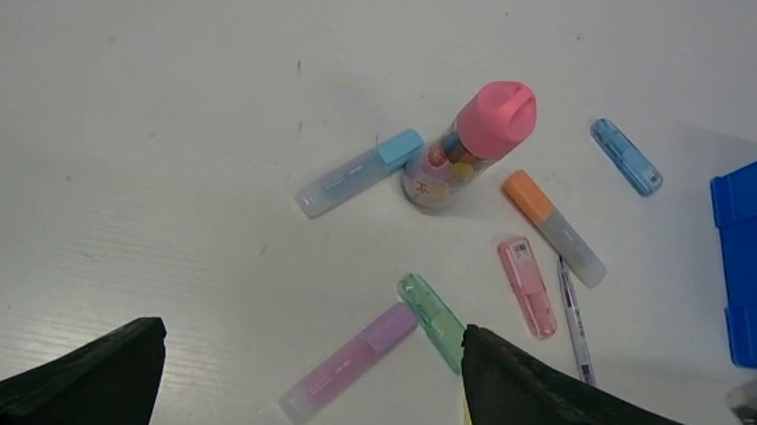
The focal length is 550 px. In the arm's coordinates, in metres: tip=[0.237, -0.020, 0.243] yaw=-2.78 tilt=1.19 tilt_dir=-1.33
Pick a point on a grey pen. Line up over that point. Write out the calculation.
Grey pen: at (572, 313)
Where the gripper would land: (220, 393)
Offset right in the image ≈ 0.284 m
Offset up in the image ≈ 0.072 m
Image right, in the arm's axes = (cos(yaw), sin(yaw)) = (cos(-2.78), sin(-2.78)) = (-0.935, -0.354)
Image up, in the arm's axes = (-sin(yaw), cos(yaw)) = (0.354, -0.935)
Move = offset right * image right + offset up * image up = 0.284 * (-0.935, -0.354) + 0.072 * (0.354, -0.935) = (-0.240, -0.168) m
Target = tip + move = (0.237, -0.020) + (-0.240, -0.168) = (-0.003, -0.188) m
Length of the move = sqrt((-0.240)^2 + (-0.168)^2) = 0.293 m
Lined up to begin with (within 0.02 m)? 0.293 >= 0.02, so no
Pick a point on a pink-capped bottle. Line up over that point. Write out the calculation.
Pink-capped bottle: at (497, 120)
Where the gripper would land: (220, 393)
Offset right in the image ≈ 0.139 m
Offset up in the image ≈ 0.154 m
Image right, in the arm's axes = (cos(yaw), sin(yaw)) = (cos(-2.78), sin(-2.78)) = (-0.935, -0.354)
Image up, in the arm's axes = (-sin(yaw), cos(yaw)) = (0.354, -0.935)
Move = offset right * image right + offset up * image up = 0.139 * (-0.935, -0.354) + 0.154 * (0.354, -0.935) = (-0.075, -0.193) m
Target = tip + move = (0.237, -0.020) + (-0.075, -0.193) = (0.162, -0.213) m
Length of the move = sqrt((-0.075)^2 + (-0.193)^2) = 0.207 m
Lined up to begin with (within 0.02 m)? 0.207 >= 0.02, so no
